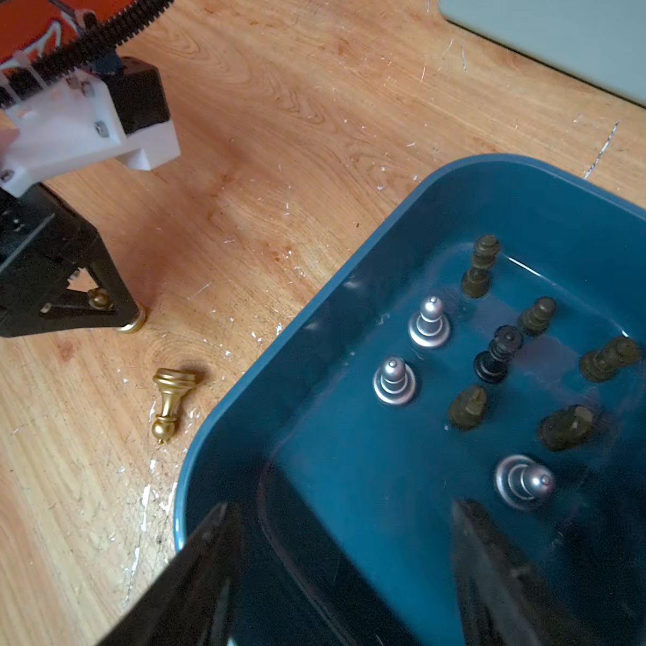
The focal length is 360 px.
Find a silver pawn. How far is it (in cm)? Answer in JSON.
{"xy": [429, 324], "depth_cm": 22.0}
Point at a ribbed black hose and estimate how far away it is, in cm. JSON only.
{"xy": [60, 68], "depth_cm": 15.2}
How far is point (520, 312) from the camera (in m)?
0.226
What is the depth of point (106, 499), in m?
0.221
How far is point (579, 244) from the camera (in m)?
0.202
